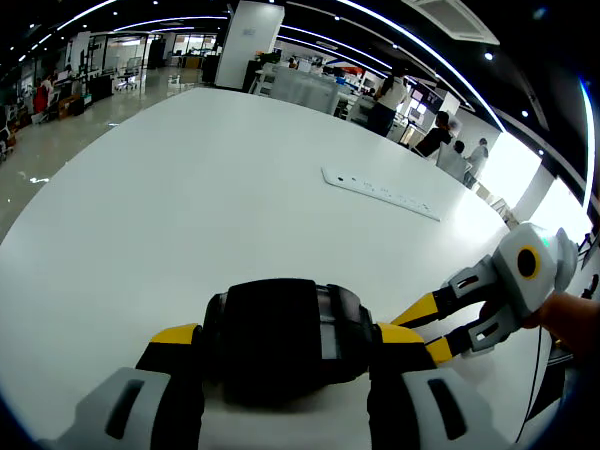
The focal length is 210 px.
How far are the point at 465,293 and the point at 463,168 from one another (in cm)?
165.3

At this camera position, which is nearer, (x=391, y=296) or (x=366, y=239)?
(x=391, y=296)

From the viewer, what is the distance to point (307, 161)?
370 millimetres

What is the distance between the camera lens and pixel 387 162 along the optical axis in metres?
0.57

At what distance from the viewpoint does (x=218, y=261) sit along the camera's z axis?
0.17 m

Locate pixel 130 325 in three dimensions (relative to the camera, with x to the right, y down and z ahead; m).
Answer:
(-0.120, 0.070, 0.100)

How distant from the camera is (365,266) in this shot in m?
0.22

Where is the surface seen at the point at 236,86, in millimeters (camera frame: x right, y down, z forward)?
(-1566, -3509, 4315)

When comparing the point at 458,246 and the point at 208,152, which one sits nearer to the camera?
the point at 208,152

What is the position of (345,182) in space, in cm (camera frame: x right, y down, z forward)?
(7.9, -7.4, 35.7)

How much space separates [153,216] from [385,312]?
25.1 cm

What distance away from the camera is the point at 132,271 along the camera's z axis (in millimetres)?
129

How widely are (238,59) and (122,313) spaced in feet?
18.99

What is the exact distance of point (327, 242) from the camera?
0.23 m

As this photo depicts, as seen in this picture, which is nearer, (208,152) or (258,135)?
(208,152)

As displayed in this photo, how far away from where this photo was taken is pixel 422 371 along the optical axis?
0.187 feet

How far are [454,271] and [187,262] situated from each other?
1.257 ft

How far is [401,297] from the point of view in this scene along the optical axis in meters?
0.20

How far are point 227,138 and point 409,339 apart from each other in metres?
0.39

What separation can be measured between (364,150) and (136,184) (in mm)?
562

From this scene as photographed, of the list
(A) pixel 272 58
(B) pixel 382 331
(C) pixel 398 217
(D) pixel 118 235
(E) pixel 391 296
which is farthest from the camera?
(A) pixel 272 58

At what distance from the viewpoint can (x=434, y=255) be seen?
0.29 m

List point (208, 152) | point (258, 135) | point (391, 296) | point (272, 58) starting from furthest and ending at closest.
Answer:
point (272, 58), point (258, 135), point (208, 152), point (391, 296)
